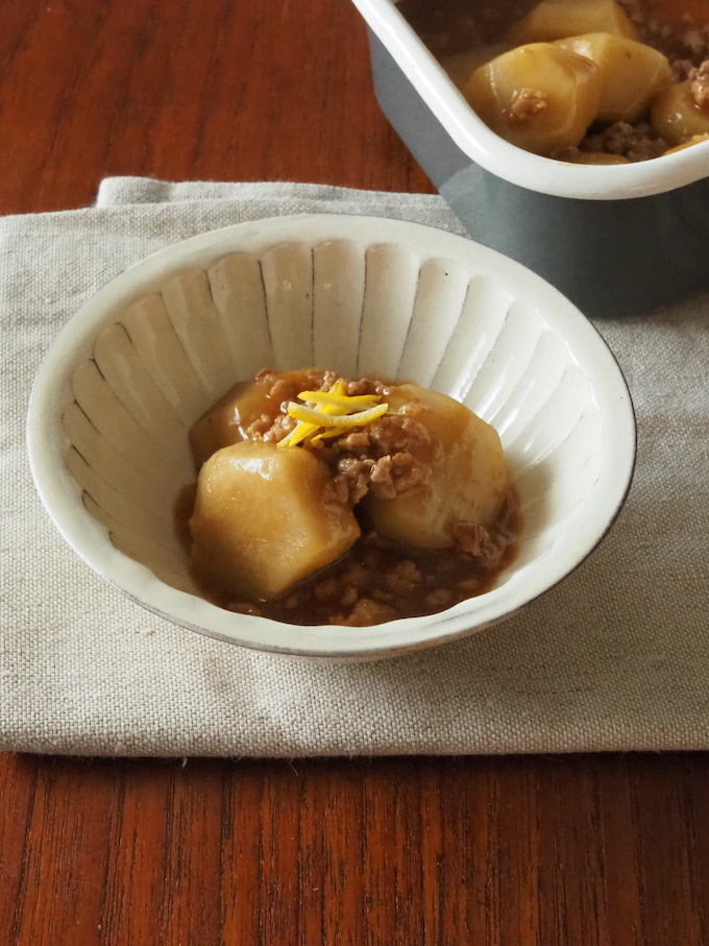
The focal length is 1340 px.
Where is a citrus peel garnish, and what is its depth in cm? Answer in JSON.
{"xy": [331, 414], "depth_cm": 33.5}
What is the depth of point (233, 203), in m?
0.46
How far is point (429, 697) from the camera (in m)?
0.34
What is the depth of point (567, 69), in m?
0.41
